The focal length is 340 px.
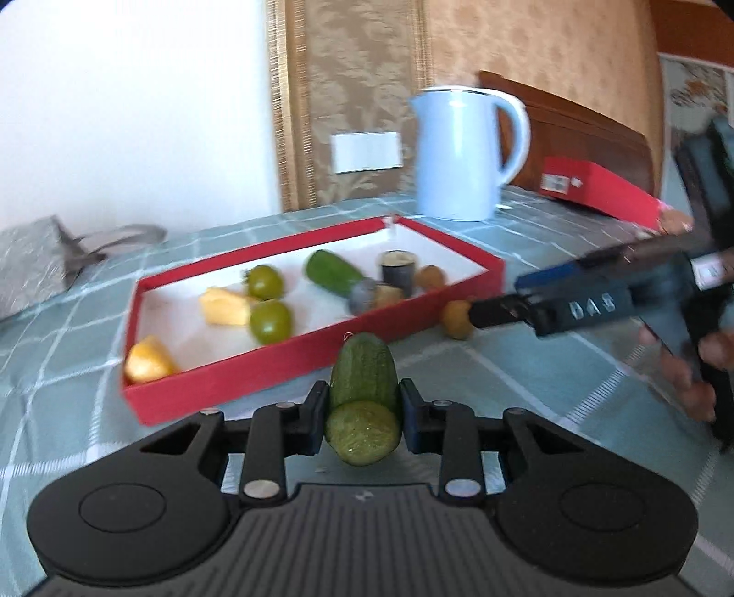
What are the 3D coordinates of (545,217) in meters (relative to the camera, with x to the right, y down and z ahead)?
(0.346, -0.170, 0.572)

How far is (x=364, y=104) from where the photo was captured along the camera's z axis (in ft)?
2.28

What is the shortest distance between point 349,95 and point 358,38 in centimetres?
15.2

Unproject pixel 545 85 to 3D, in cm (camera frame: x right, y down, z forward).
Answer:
(70.6, -86.0, 99.0)

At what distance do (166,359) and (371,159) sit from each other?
700 mm

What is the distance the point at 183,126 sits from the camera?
60.2 centimetres

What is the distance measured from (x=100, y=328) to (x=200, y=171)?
1.668 feet

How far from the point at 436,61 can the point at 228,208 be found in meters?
0.70

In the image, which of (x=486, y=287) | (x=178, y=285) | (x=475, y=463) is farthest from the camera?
(x=178, y=285)

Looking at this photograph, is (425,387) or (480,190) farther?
(480,190)

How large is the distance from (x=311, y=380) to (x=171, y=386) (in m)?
0.09

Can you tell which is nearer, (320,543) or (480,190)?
(320,543)

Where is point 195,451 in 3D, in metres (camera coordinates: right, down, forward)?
(-0.040, 0.034, 0.069)

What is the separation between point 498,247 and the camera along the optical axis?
0.43 m

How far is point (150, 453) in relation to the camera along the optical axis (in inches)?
2.69

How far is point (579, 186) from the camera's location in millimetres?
595

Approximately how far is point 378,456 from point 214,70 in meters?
0.81

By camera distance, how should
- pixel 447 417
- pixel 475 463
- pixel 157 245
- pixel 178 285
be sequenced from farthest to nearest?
pixel 157 245 > pixel 178 285 > pixel 447 417 > pixel 475 463

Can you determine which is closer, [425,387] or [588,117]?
[425,387]

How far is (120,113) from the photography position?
20.22 inches

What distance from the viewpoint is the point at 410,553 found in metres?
0.04

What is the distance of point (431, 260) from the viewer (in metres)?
0.38

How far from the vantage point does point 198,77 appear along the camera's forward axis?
0.57 metres
